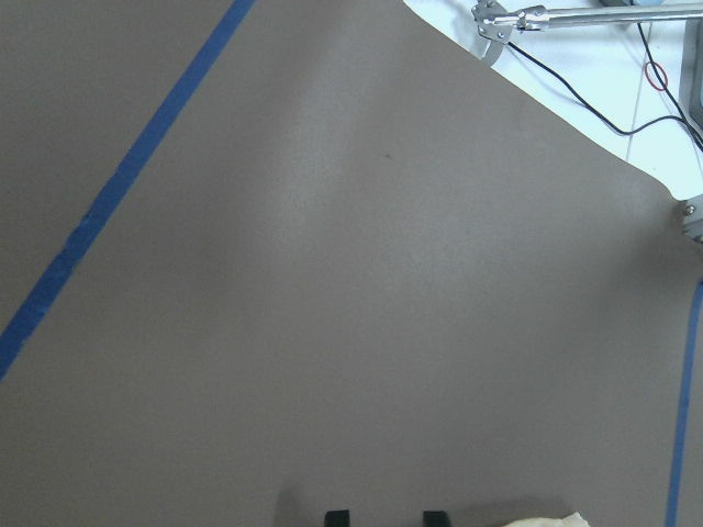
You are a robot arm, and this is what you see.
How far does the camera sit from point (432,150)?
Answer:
33.5 cm
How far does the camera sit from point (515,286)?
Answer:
33.3 cm
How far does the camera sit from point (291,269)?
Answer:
27.5 cm
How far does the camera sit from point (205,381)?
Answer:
24.3 cm
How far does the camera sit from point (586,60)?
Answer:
60.8 cm
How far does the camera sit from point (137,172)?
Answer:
25.5 cm
